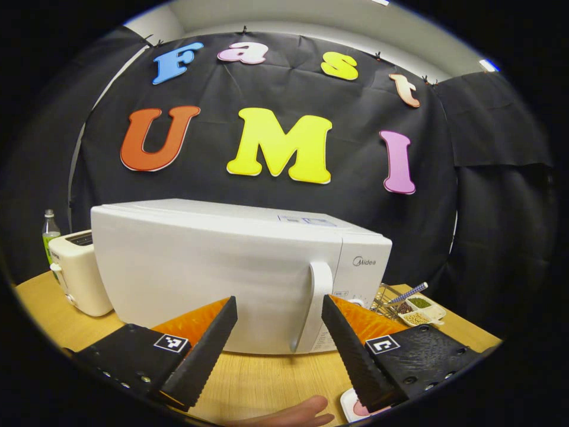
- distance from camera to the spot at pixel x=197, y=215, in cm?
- 18.3 centimetres
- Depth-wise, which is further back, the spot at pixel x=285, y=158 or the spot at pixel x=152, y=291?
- The spot at pixel x=285, y=158
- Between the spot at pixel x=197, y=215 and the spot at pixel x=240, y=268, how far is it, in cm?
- 7.6 centimetres
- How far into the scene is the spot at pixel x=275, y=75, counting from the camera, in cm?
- 55.0 centimetres
